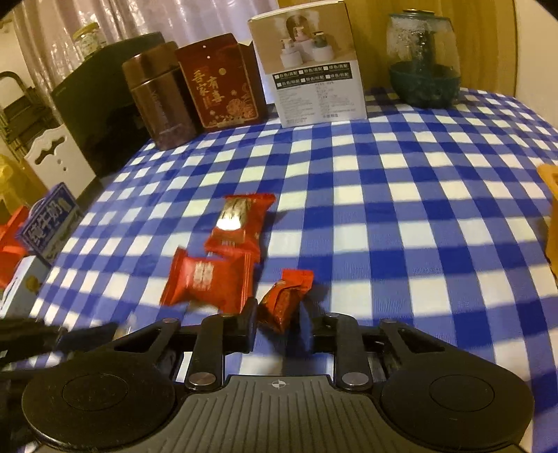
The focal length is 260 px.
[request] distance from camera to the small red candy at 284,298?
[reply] 0.143 m.
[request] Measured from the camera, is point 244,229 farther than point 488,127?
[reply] No.
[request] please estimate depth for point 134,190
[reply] 0.359 m.
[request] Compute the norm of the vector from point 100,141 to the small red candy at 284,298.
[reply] 0.813 m.
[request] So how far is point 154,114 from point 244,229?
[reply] 0.337 m.
